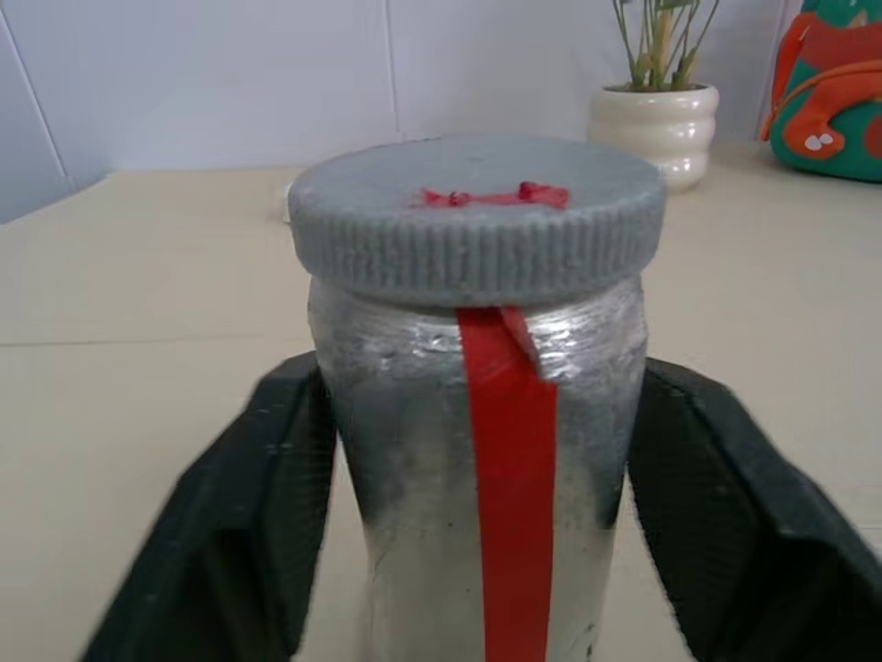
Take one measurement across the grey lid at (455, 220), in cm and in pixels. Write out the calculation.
True size ≈ 4.5 cm
Opposite edges: (290, 224), (662, 217)
Apparent size = √((662 − 290)² + (224 − 217)²) = 372 px
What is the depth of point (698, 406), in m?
0.070
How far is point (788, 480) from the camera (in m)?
0.060
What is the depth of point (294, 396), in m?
0.074
